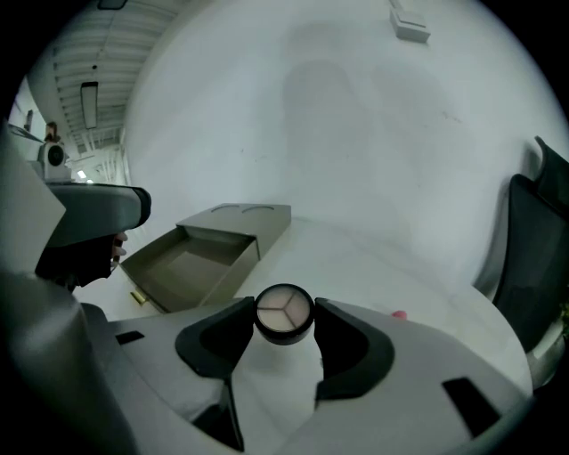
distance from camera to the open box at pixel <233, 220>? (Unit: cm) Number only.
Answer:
26.7
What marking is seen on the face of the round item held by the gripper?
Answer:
Y-shaped dividing lines
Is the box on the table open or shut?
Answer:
Open
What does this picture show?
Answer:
A gripper holds a small round black-rimmed item over a white table, with a grey-brown box on the table and a black chair to the right.
